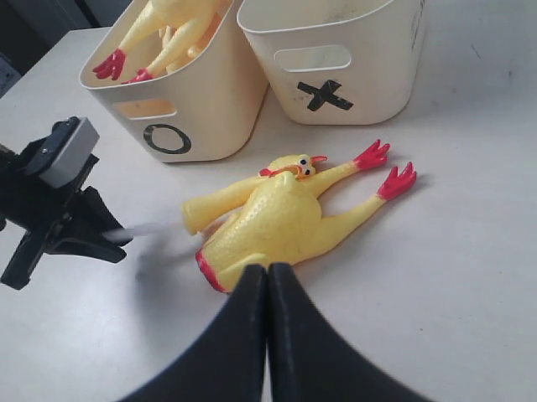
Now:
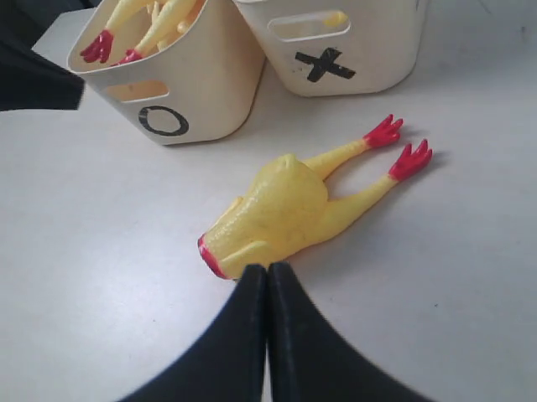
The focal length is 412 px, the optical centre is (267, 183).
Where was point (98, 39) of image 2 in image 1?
[111, 58]
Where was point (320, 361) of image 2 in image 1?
on the gripper
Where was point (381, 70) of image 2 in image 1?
[377, 103]
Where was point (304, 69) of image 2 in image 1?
[304, 99]
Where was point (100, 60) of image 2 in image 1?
[111, 77]
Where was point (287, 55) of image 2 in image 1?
[290, 84]
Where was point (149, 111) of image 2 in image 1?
[155, 129]
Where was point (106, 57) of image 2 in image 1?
[117, 75]
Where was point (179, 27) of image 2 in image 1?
[190, 51]
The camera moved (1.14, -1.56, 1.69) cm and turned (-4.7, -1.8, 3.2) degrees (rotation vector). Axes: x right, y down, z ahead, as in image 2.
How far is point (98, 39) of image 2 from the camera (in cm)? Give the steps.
In image 1: (111, 58)
Lens distortion: small
With the camera's turn undone = (111, 58) rotated by (4.7, 1.8, -3.2) degrees = (114, 31)
Parallax in x = 114 − 98 = 16 px
Pixels from centre = 114 − 267 = -153 px
Depth = (focal length × move right − pixels from centre × move ahead) ÷ parallax = (412 × 1.14 − (-153) × 1.69) ÷ 16 = (469.68 − (-258.57)) ÷ 16 = 728.25 ÷ 16 = 45.5 cm
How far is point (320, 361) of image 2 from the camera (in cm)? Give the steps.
In image 1: it moves with the camera, so can't triangulate
Estimated depth ≈ 7.0 cm
